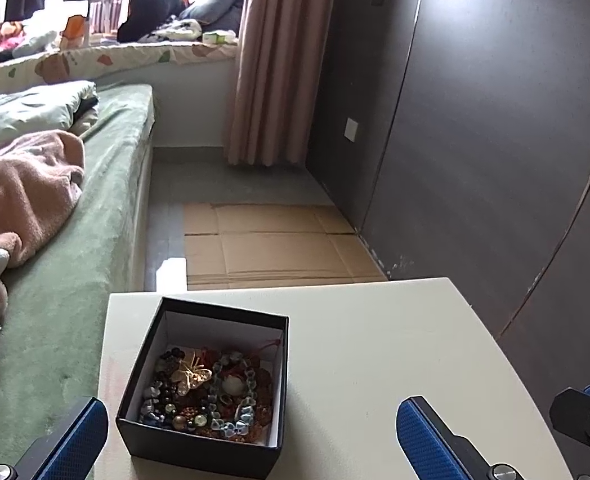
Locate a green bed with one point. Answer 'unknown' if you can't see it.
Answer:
(67, 301)
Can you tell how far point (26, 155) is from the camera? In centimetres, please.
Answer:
43.9
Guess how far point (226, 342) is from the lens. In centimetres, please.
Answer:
28.1
